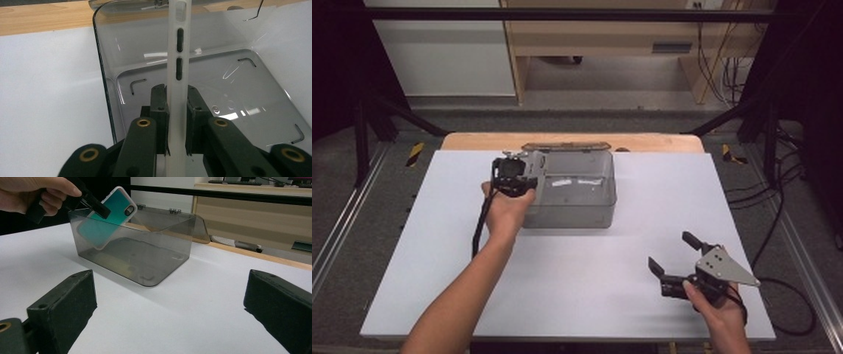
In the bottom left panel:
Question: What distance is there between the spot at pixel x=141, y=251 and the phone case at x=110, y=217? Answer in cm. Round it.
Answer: Somewhere around 18 cm.

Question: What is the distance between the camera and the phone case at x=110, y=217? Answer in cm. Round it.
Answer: Maybe 37 cm.

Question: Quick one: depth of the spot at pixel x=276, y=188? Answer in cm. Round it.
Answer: Estimated at 111 cm.

